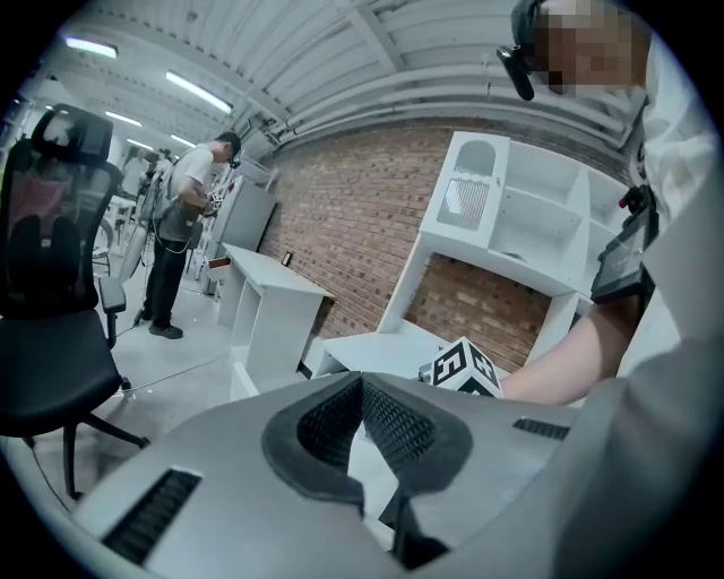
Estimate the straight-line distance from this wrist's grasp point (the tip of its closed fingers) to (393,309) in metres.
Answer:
0.717

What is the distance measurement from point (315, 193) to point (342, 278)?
1.108 m

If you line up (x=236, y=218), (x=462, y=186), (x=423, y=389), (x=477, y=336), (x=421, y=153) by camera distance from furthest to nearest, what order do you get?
(x=236, y=218) → (x=421, y=153) → (x=477, y=336) → (x=462, y=186) → (x=423, y=389)

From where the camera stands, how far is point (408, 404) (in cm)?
6.4

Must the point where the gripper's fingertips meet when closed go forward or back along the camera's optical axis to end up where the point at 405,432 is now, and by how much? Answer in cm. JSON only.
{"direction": "back", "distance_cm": 4.9}

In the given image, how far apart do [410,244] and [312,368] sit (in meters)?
1.222

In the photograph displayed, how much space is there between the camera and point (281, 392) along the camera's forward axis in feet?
0.232

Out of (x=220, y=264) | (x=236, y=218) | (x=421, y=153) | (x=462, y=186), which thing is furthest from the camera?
(x=236, y=218)

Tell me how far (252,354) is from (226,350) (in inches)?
19.00

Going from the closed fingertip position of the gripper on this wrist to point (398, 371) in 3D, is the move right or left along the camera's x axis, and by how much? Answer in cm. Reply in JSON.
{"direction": "right", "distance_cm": 11.3}

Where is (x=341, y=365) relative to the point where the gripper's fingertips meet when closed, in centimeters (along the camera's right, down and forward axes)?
(-8.0, 23.7, 49.3)

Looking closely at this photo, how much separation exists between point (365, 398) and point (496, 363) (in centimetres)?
101.6

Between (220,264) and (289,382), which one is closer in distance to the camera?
(289,382)

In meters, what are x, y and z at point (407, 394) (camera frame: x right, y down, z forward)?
(0.022, 0.050, 0.072)

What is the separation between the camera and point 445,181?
690mm

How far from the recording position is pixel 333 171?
5.374 ft

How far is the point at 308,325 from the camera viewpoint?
1.233 m

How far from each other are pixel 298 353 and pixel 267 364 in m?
0.258

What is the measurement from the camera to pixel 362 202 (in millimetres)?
1347

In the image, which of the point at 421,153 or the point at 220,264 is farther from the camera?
the point at 220,264

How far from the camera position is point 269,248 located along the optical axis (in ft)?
6.779

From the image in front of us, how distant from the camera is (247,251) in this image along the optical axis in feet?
5.369

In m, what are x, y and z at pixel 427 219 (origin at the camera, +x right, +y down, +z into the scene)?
(0.302, -0.310, 0.718)

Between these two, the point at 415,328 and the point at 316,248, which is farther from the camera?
the point at 316,248

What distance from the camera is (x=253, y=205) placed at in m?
1.880

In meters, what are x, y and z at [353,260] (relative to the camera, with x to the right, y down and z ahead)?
(-0.054, -0.213, 1.311)

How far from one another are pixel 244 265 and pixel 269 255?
1071 millimetres
